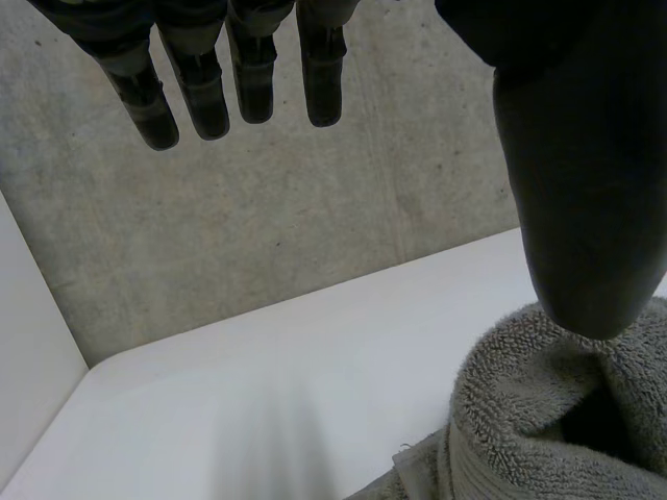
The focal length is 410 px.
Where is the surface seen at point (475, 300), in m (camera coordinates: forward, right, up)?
(0.547, 0.189, -0.063)

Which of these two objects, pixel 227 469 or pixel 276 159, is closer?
pixel 227 469

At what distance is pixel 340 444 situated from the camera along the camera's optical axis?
35.4cm

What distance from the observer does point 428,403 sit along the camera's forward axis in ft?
1.238

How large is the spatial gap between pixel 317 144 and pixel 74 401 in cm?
50.8

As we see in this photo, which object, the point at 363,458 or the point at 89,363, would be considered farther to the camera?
the point at 89,363

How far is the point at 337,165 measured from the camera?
0.682 meters

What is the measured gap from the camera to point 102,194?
616 mm

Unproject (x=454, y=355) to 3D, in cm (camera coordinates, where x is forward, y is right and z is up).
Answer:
(43.8, 12.9, -11.0)

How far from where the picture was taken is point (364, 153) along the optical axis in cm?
68.6

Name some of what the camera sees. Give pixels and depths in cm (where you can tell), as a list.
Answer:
- white wall [25,345]: 53.2 cm
- towel [543,427]

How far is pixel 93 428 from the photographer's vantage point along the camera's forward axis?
465 mm

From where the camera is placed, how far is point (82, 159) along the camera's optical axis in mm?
599

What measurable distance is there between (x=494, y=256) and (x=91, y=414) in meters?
0.622

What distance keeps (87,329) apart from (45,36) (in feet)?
1.424

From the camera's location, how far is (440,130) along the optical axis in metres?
0.704

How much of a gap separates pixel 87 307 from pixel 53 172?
21.5 cm

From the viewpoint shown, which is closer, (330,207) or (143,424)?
(143,424)
